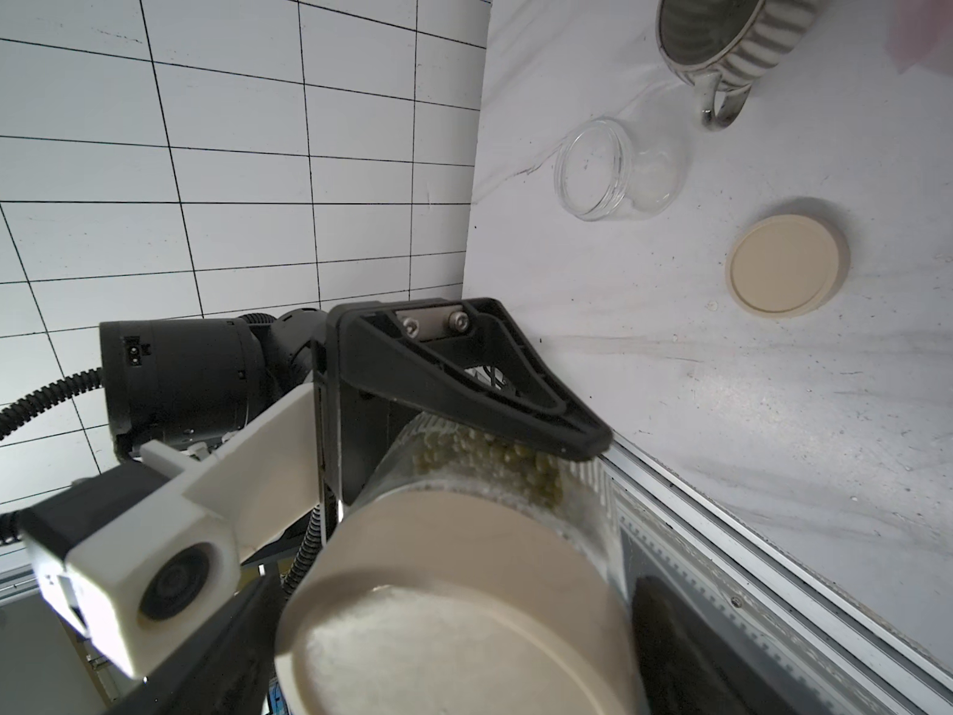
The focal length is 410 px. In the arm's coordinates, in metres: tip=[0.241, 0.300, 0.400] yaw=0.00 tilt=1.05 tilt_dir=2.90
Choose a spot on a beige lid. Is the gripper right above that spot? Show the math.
Beige lid: at (787, 265)
Going straight down, the gripper lands at: (459, 598)
Error right in the picture ≈ -0.090 m, ignoring height (the point only appears right of the landing spot because of the viewpoint)
Error up in the picture ≈ 0.064 m
Picture right, in the arm's axes = (cos(yaw), sin(yaw)) = (cos(0.00), sin(0.00)) = (1.000, 0.000)
Picture up, in the arm's axes = (-sin(yaw), cos(yaw)) = (0.000, 1.000)
Move = error right · picture right + error up · picture up = -0.090 · (1.000, 0.000) + 0.064 · (0.000, 1.000) = (-0.090, 0.064) m
Target = tip + move = (0.241, 0.300) + (-0.090, 0.064) = (0.151, 0.364) m
Distance to move = √((-0.090)² + 0.064²) = 0.110 m
Lined up (within 0.02 m)? 0.110 ≥ 0.02, so no
